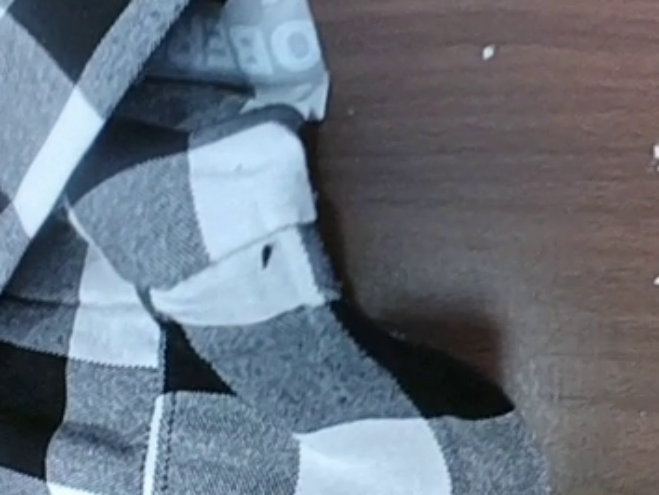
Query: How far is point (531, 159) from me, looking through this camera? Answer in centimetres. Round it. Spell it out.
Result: seventeen centimetres
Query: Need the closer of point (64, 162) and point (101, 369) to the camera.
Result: point (64, 162)
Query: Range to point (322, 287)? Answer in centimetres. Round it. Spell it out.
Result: fifteen centimetres
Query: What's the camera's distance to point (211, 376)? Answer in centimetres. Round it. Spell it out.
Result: sixteen centimetres
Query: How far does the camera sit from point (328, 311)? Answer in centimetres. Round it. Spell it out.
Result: fifteen centimetres
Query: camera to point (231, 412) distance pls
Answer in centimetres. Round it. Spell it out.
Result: sixteen centimetres
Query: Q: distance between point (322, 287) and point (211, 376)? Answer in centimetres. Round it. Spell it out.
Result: four centimetres
